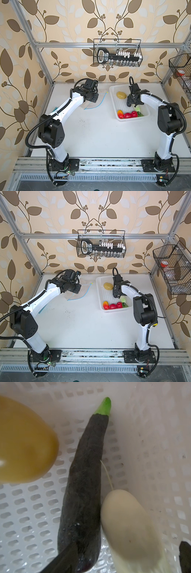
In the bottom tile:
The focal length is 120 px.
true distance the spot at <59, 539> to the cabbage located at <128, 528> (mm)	62
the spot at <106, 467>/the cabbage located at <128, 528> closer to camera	cabbage located at <128, 528>
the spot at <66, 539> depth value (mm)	112
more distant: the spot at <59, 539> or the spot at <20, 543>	spot at <20, 543>
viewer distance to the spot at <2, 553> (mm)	158
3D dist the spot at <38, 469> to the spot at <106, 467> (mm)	65
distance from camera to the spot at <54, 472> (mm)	153
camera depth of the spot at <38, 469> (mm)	120
